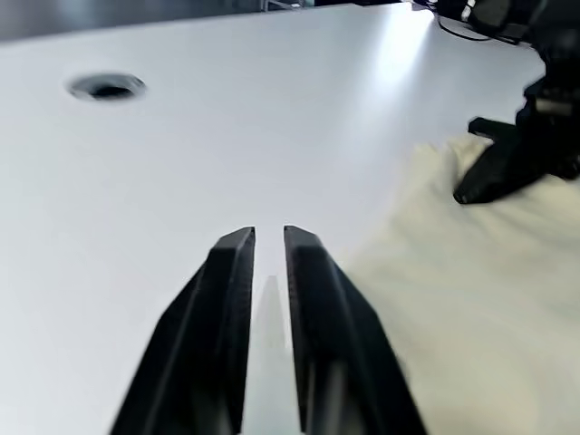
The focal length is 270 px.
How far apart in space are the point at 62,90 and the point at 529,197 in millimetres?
417

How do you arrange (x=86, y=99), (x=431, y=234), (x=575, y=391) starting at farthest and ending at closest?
(x=86, y=99) → (x=431, y=234) → (x=575, y=391)

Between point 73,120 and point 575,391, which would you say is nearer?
point 575,391

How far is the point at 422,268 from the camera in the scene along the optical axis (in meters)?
0.154

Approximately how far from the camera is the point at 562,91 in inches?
7.42

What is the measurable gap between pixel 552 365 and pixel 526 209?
12.4 centimetres

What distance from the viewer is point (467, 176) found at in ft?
0.679

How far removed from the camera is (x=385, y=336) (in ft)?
0.198

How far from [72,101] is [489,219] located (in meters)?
0.358

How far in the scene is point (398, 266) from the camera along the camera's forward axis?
6.04 inches

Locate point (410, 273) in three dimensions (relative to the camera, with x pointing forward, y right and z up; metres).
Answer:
(0.151, 0.067, -0.024)

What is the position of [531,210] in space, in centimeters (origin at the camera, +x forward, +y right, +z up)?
(19.9, 17.6, 1.4)

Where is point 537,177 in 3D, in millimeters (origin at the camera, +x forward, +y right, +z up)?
(205, 187, 39)

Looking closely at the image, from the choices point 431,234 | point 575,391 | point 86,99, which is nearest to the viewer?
point 575,391

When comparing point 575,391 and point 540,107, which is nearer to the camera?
point 575,391

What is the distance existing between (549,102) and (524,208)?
78 mm

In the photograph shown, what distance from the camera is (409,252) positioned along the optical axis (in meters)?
0.162

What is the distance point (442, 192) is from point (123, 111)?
27.9cm

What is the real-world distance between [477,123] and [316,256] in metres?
0.252

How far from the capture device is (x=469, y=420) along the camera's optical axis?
102 millimetres

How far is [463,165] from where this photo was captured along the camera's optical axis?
23.8 centimetres

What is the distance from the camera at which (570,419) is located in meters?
0.104

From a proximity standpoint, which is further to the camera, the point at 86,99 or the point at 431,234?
the point at 86,99
